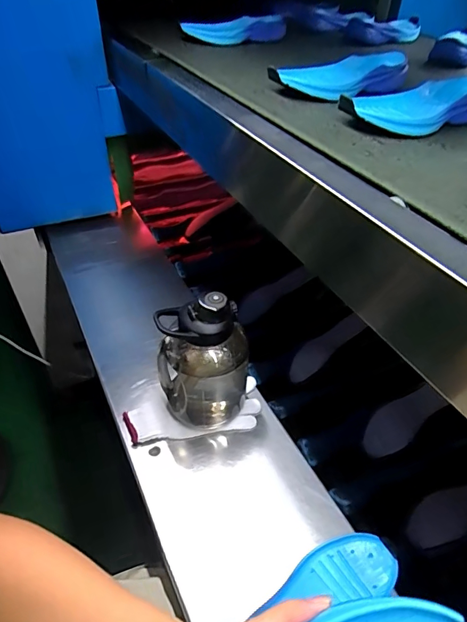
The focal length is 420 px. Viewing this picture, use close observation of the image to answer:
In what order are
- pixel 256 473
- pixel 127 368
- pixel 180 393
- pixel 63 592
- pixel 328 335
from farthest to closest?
pixel 328 335 → pixel 127 368 → pixel 180 393 → pixel 256 473 → pixel 63 592

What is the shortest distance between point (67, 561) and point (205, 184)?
3.629ft

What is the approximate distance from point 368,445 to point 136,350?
44.1 centimetres

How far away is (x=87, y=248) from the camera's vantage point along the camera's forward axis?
3.101ft

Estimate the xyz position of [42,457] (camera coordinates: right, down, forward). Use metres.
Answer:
(-0.627, 0.482, 1.378)

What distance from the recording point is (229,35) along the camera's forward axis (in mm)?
839

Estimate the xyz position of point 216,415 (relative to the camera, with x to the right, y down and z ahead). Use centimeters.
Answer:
(-2.6, 16.4, 65.3)

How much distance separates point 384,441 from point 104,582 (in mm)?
515

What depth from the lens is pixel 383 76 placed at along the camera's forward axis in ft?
2.124

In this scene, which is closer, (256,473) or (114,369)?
(256,473)

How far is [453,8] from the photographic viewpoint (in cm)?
125.2

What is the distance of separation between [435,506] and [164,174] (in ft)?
3.609

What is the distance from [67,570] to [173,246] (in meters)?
0.887

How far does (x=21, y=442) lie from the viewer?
138.4 cm

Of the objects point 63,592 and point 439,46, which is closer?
point 63,592

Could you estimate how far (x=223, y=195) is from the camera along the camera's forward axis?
4.036 feet

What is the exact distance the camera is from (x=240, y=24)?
0.849 m

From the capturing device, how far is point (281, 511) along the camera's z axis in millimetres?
564

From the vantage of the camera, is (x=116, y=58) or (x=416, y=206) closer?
(x=416, y=206)

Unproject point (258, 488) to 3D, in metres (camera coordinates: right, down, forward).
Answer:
(0.036, 0.254, 0.591)

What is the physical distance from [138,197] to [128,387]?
0.661 metres

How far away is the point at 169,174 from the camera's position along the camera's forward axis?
1.290 metres

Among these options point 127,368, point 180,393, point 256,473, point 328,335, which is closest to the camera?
point 256,473
